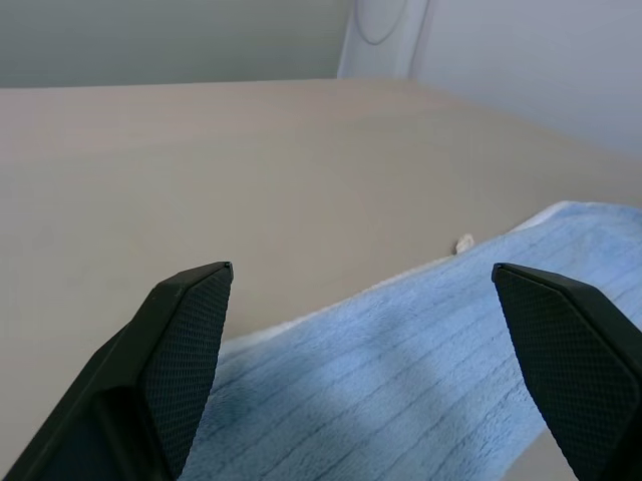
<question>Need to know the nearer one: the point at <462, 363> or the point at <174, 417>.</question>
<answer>point at <174, 417></answer>
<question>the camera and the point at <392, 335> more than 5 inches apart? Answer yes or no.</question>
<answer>yes</answer>
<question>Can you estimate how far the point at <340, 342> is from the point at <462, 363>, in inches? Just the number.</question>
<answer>2.0</answer>
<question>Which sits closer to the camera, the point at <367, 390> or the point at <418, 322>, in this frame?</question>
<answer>point at <367, 390></answer>
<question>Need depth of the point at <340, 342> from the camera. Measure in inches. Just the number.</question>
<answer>6.1</answer>
